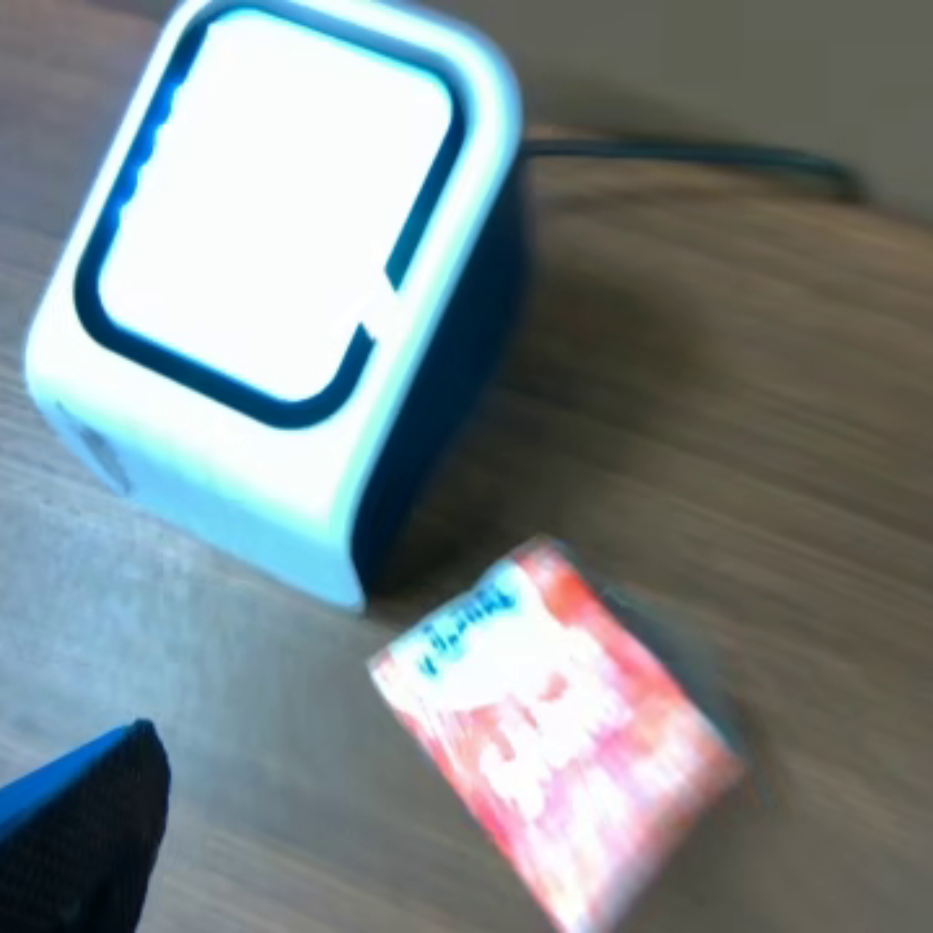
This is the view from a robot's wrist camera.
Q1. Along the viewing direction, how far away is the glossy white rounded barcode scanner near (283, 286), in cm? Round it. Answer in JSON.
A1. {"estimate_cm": 17}

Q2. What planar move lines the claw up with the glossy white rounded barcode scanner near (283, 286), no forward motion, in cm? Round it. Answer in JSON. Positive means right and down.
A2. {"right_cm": -6, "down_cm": -3}

